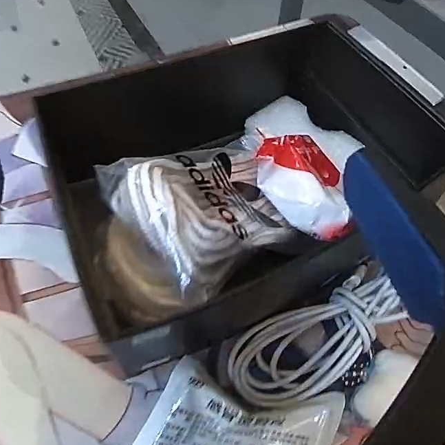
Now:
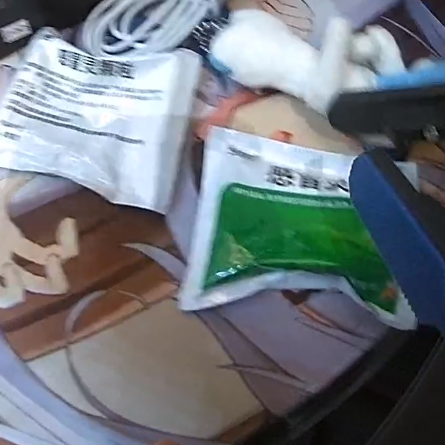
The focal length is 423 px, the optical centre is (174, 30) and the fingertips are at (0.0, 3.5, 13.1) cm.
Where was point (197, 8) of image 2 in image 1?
[351, 353]
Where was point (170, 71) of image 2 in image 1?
[319, 420]
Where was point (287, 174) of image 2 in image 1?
out of view
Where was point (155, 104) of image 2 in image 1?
out of view
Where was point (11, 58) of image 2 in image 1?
[144, 377]
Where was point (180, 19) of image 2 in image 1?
[334, 363]
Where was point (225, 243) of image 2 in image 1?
out of view
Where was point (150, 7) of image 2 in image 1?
[301, 338]
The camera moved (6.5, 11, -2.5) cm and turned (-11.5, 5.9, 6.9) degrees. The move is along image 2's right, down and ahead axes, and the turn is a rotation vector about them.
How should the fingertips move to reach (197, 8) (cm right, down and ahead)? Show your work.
In image 1: (351, 353)
Lens distortion: too large to triangulate
Depth ≈ 18.6 cm
Right of the camera = (x - centre x) * depth / focal length = (197 - 174) * 18.6 / 423 = 1.0 cm
Down from the camera = (y - centre y) * depth / focal length = (8 - 30) * 18.6 / 423 = -1.0 cm
Offset = (right, down, depth) - fingertips = (1.0, -1.0, 18.6) - (0.0, 3.5, 13.1) = (1.0, -4.5, 5.5) cm
Would closing now pinch that exact spot? no
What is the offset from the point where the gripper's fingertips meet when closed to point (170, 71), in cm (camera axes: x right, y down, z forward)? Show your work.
In image 1: (319, 420)
Lens distortion: too large to triangulate
Depth ≈ 16.9 cm
Right of the camera = (x - centre x) * depth / focal length = (170 - 174) * 16.9 / 423 = -0.2 cm
Down from the camera = (y - centre y) * depth / focal length = (71 - 30) * 16.9 / 423 = 1.6 cm
Offset = (right, down, depth) - fingertips = (-0.2, 1.6, 16.9) - (0.0, 3.5, 13.1) = (-0.2, -1.9, 3.8) cm
Would closing now pinch that exact spot? no
